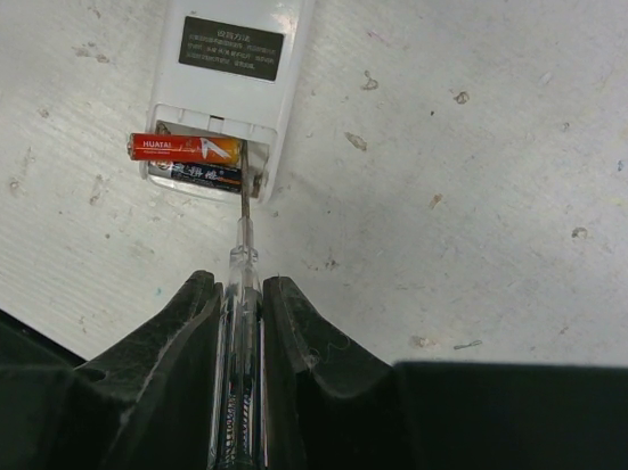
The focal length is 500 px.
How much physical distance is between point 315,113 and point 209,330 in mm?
130

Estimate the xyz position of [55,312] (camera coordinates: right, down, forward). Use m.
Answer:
(-0.123, 0.037, 0.222)

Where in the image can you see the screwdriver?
[239,274]

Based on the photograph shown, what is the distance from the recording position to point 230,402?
10.6 cm

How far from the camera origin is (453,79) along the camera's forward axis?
0.20m

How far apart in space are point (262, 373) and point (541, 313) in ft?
0.54

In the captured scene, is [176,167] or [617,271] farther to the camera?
[617,271]

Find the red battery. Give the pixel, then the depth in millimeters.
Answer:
(184,147), 182 millimeters

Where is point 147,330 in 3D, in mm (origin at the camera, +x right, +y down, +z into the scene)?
(-32, 18, 93)

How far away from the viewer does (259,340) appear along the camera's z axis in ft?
0.40

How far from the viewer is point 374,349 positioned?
235 millimetres

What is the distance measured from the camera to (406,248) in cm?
22.3

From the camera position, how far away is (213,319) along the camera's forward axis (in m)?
0.10

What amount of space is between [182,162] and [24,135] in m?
0.08

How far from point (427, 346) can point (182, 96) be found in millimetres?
155

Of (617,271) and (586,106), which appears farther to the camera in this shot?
(617,271)

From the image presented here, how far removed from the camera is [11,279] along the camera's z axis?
0.22 meters

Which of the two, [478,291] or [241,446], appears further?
[478,291]

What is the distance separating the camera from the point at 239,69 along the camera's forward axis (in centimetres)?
18.1
